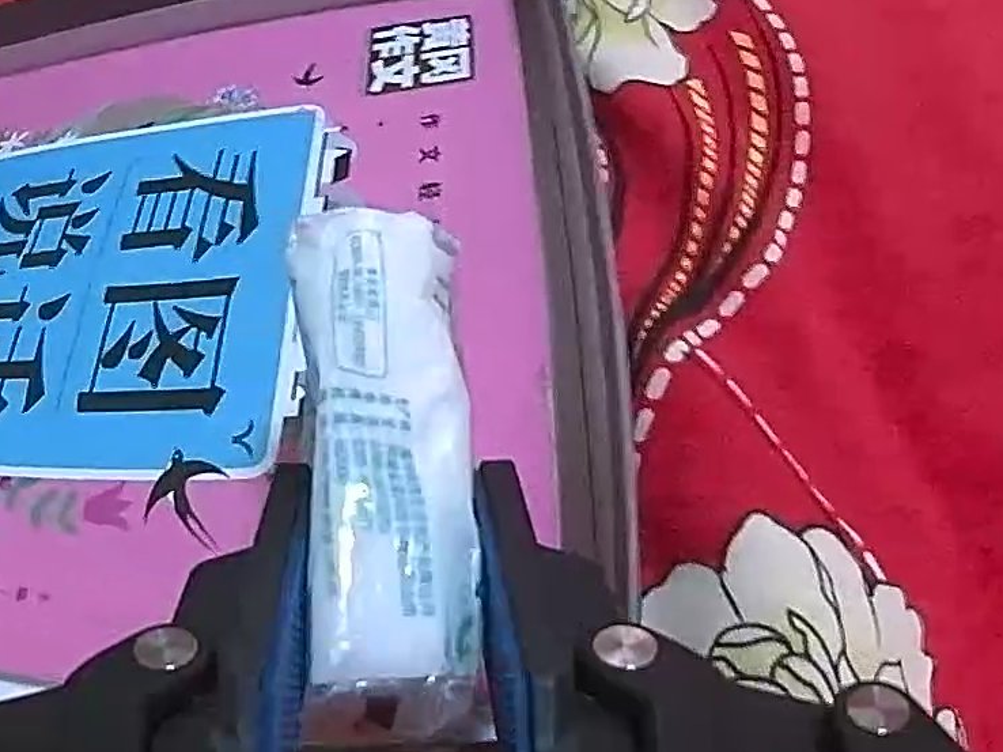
**Question:** Can the hand, opened 1.7 inches, get around the white plastic-wrapped tissue pack? (Y/N)
**Answer:** Y.

